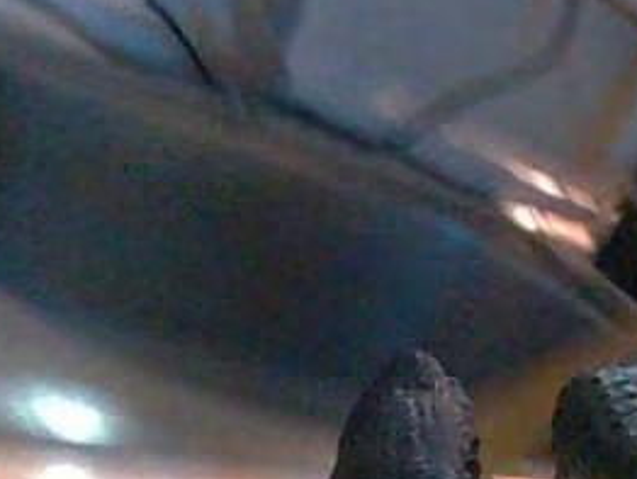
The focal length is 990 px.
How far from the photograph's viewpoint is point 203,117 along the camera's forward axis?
24.24 inches

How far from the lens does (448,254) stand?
68.6 cm

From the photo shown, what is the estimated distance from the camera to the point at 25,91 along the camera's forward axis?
0.55 meters

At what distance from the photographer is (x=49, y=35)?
23.37 inches

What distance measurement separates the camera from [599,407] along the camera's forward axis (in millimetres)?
85

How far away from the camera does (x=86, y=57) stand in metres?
0.60

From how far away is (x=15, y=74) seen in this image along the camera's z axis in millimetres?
540

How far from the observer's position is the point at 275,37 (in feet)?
2.29
